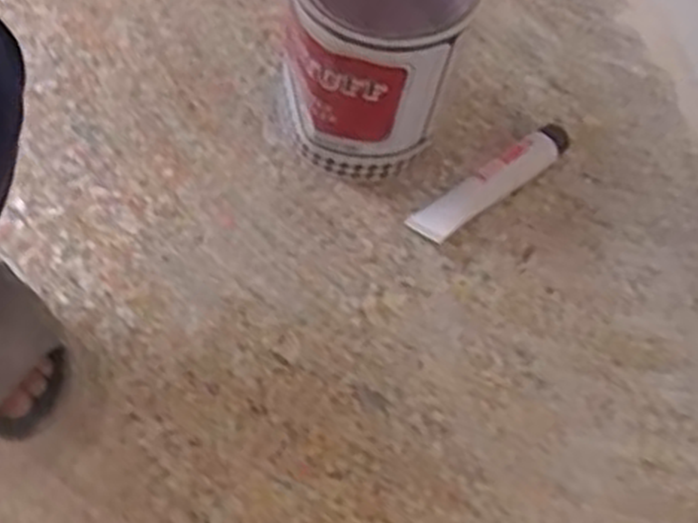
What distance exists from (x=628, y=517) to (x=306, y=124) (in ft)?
1.43

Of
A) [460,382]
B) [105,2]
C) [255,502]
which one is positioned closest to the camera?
[255,502]

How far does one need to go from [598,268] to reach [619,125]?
16.5cm

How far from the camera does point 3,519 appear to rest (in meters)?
0.68

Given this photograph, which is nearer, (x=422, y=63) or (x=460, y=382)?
(x=422, y=63)

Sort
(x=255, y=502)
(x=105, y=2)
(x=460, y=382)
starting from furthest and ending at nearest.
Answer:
(x=105, y=2) → (x=460, y=382) → (x=255, y=502)

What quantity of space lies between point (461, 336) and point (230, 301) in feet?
0.69

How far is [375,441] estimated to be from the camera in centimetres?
76.2

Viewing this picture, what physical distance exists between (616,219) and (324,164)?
28.3cm

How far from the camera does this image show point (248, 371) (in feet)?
2.53

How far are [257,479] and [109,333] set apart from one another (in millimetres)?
185

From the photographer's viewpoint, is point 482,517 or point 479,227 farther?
point 479,227

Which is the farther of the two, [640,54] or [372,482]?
[640,54]

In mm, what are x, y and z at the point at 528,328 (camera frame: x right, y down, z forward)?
(157, 61, 829)

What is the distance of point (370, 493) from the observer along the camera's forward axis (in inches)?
29.16

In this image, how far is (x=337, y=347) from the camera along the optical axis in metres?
0.80

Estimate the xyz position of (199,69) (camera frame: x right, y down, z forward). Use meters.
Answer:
(-0.158, -0.199, 0.909)

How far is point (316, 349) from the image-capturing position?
2.597 ft

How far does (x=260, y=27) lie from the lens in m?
0.95

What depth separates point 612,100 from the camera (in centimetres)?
95.4

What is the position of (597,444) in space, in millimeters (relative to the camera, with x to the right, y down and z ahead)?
(206, 156, 789)

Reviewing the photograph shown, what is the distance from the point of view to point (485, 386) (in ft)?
2.62

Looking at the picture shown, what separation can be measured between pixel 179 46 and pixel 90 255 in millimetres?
260
